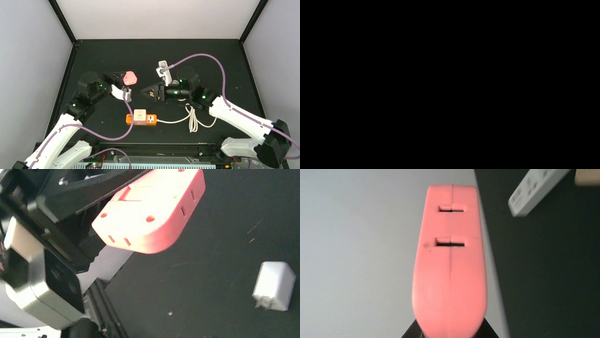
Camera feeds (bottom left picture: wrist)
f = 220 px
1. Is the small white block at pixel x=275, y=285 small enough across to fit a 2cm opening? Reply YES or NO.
NO
